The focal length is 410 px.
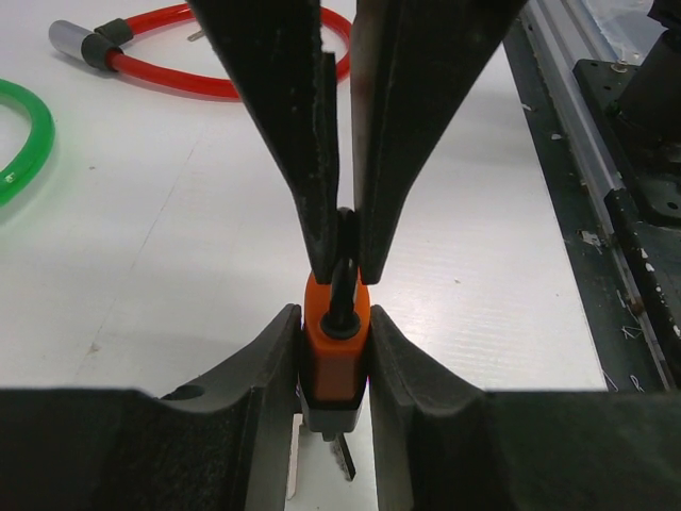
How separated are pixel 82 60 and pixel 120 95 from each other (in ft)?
0.166

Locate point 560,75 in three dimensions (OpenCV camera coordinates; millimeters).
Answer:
(198, -170, 372)

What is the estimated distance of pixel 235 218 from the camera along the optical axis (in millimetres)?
238

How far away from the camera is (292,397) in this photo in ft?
0.348

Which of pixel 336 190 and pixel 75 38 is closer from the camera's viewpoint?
pixel 336 190

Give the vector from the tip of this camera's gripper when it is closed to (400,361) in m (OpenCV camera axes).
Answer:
(0.017, 0.004, -0.057)

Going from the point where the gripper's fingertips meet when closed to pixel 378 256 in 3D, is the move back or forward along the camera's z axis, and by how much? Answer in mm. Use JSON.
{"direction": "back", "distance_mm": 48}

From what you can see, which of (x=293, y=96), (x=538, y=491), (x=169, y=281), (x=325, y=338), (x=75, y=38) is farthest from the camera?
(x=75, y=38)

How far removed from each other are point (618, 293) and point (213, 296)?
0.768ft

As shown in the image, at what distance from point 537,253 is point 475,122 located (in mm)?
129

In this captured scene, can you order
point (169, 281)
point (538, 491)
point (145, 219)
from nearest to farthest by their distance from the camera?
point (538, 491) → point (169, 281) → point (145, 219)

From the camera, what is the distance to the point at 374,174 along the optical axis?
0.254 ft

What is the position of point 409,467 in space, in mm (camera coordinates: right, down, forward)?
(9, 29, 58)

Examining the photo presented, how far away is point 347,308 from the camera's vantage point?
4.31 inches

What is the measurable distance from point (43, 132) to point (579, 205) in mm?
358

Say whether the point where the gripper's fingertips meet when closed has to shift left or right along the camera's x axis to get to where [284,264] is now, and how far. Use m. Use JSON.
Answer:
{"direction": "left", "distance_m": 0.027}

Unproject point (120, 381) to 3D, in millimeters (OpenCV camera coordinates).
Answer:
(-96, 52, 176)

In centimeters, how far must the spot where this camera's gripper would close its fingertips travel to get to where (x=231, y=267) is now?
8.9

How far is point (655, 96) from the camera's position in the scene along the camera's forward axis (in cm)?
27.9

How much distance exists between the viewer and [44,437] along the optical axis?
0.104ft

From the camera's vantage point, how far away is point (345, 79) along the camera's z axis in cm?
34.3

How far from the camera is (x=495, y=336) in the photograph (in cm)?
20.4

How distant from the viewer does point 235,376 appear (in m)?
0.083

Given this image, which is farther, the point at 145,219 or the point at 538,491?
the point at 145,219

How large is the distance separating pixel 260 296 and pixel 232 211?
6.2cm

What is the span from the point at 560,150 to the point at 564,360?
0.203 m

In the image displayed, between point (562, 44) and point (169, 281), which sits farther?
point (562, 44)
